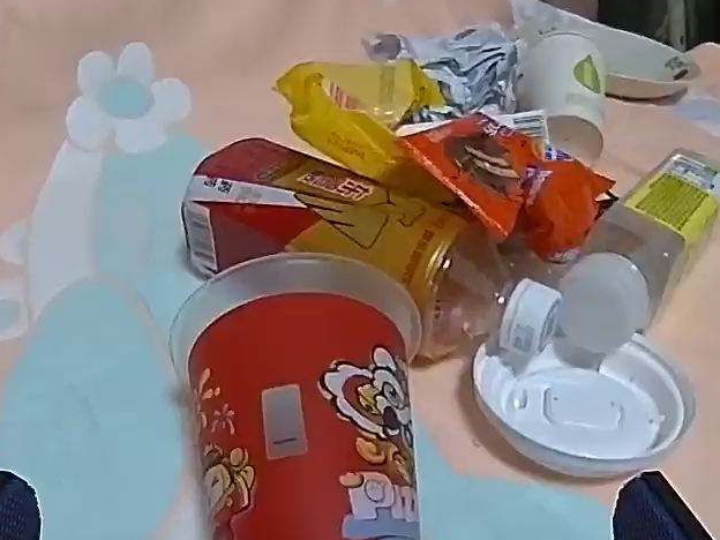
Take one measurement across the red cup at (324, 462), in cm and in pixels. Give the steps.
Actual size ≈ 6.4 cm
Edges: (199, 464), (414, 461)
Size in pixels = √((414 − 199)² + (464 − 461)²) = 215 px
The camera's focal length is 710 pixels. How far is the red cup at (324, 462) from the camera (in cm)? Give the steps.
Depth = focal length × actual size / size in pixels = 710 × 6.4 / 215 = 21.1 cm
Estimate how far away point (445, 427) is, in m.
0.285
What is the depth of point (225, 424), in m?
0.207
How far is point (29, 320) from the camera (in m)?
0.346
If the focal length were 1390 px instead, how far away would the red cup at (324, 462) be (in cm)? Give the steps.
Depth = focal length × actual size / size in pixels = 1390 × 6.4 / 215 = 41.4 cm
